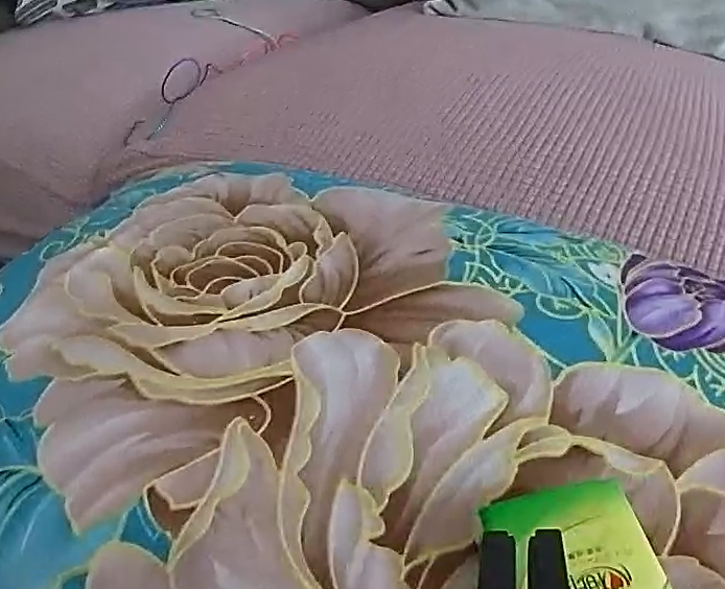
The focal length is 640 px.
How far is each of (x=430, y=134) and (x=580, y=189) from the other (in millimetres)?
118

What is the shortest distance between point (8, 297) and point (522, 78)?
42.1 centimetres

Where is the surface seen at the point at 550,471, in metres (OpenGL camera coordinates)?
(0.065, -0.062, -0.210)

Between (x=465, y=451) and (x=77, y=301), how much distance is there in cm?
20.6

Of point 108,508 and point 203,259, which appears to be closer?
point 108,508

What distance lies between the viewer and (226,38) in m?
0.743

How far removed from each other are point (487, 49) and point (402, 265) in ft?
1.187

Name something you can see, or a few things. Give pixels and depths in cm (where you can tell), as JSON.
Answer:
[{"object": "floral blanket", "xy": [265, 399], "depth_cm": 24.2}, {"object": "green tissue pack", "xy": [621, 576]}]

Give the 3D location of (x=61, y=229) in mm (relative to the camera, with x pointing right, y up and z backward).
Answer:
(-192, 46, -373)

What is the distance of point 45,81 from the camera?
2.326 ft

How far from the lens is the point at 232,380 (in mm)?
252

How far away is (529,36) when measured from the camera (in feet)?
1.998

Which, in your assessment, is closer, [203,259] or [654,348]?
[654,348]

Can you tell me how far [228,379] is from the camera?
0.252m

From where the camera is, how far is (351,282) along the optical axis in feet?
0.984

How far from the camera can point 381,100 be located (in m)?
0.495

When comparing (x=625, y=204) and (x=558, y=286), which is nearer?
(x=558, y=286)

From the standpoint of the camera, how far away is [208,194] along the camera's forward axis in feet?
1.245
